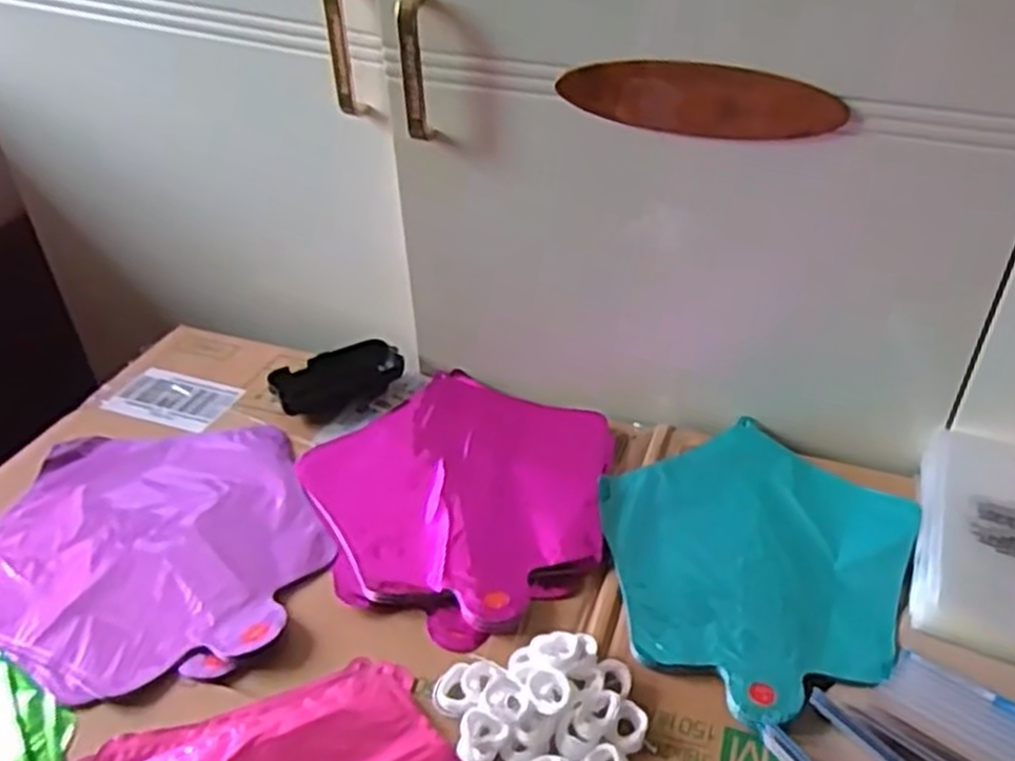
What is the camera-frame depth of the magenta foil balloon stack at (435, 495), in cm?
63.6
